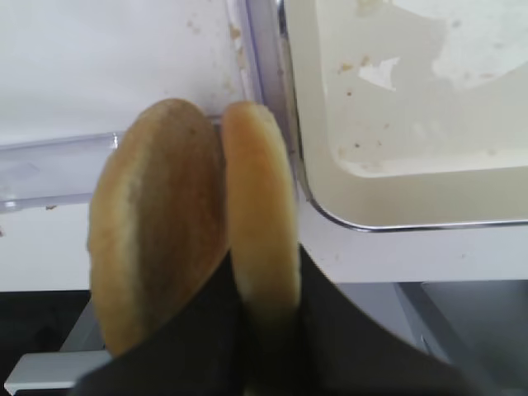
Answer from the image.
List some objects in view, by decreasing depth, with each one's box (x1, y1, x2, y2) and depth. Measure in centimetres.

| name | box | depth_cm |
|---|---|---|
| clear plastic container | [0, 133, 121, 212] | 20.3 |
| beige plastic tray | [286, 0, 528, 230] | 16.1 |

